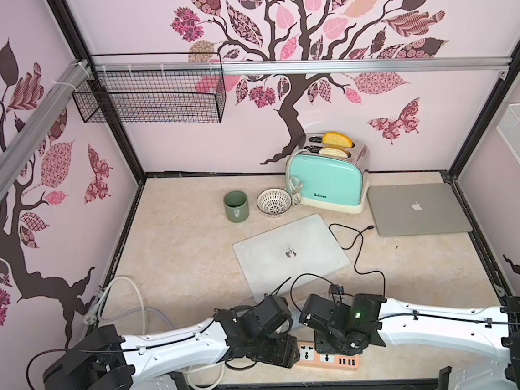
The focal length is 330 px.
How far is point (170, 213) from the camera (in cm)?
112.9
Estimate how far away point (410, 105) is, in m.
1.070
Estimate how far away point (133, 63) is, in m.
0.941
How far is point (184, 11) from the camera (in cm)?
84.7
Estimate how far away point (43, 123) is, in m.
0.727
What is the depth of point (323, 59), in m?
0.952
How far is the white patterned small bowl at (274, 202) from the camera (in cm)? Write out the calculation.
Physical size ≈ 11.6 cm
Edges: (256, 202), (291, 202)
Apparent size = 291 - 256 = 35 px
Distance from the camera = focal length * physical size / apparent size = 330 * 11.6 / 35 = 109.4 cm
